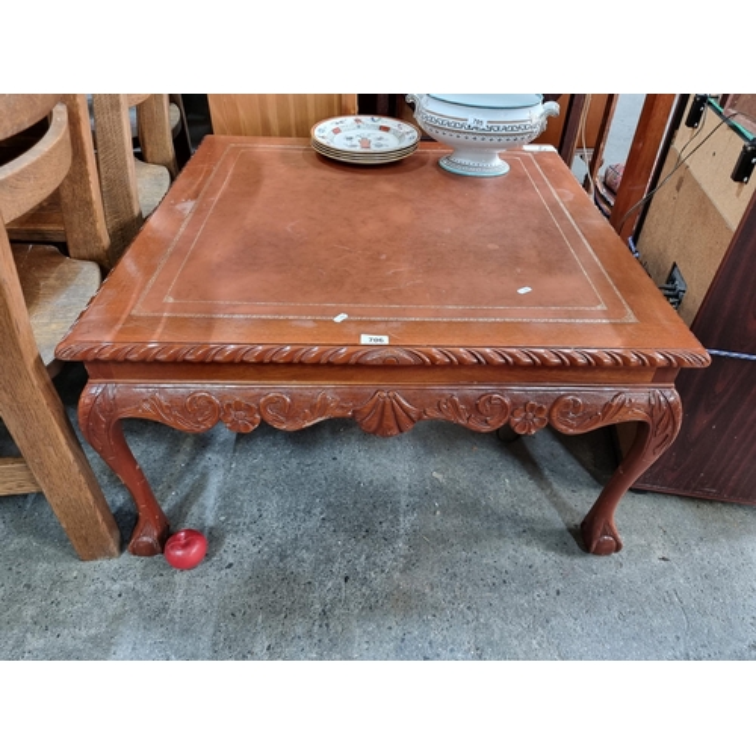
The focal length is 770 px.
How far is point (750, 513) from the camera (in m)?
1.622
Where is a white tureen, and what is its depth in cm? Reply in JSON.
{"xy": [481, 126], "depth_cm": 150.5}
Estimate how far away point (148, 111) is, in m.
1.845
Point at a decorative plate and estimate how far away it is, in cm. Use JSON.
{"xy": [365, 133], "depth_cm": 170.8}
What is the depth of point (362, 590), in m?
1.456
